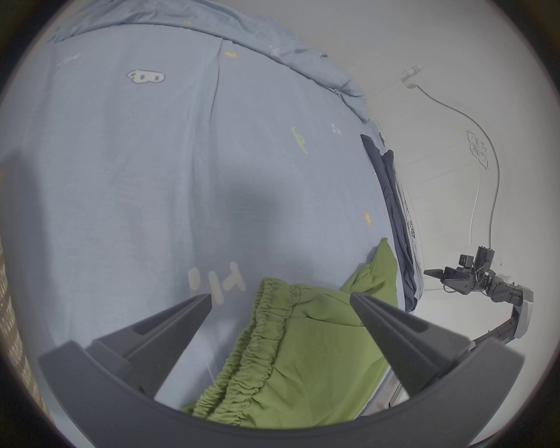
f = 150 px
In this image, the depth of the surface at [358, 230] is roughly 26.3 centimetres.
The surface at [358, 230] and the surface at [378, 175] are 32.7 centimetres apart.
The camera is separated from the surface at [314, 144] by 24.7 centimetres.
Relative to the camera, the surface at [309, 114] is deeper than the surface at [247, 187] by 12.8 centimetres.
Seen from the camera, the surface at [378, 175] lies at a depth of 45.5 centimetres.
